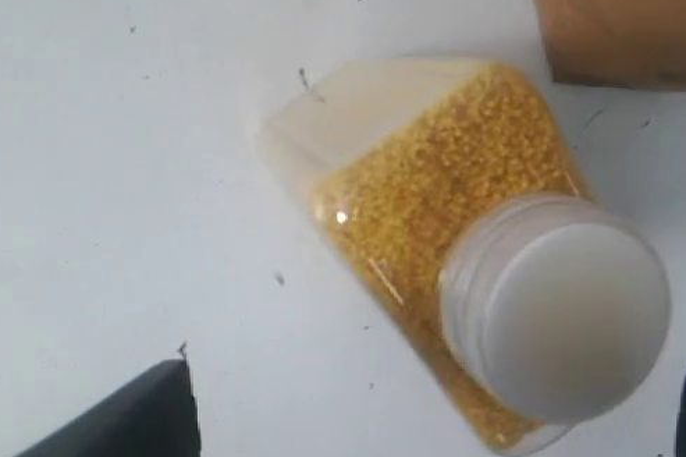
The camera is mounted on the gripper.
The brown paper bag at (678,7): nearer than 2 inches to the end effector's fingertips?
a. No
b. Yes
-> a
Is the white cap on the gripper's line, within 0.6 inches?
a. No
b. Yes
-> a
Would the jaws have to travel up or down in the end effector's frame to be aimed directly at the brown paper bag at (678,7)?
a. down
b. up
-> b
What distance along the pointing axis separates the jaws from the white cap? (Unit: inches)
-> 0.3 inches
